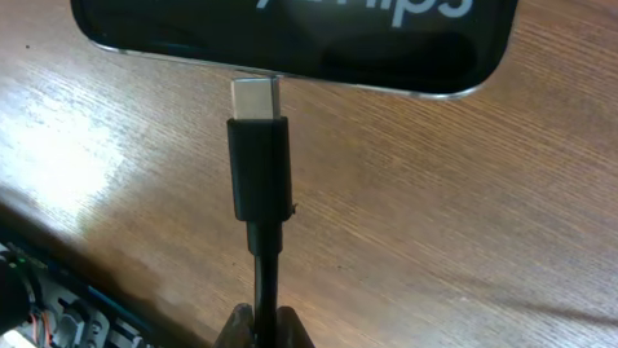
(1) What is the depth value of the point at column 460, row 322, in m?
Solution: 0.281m or so.
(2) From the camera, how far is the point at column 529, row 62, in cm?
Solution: Roughly 24.6cm from the viewpoint.
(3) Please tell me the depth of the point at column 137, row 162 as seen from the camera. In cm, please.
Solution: The camera is 32.3cm from the point at column 137, row 162.
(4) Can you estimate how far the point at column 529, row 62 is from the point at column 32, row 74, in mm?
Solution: Roughly 370mm in a straight line.
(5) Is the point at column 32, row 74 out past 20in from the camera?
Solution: no
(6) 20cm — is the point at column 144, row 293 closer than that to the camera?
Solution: no
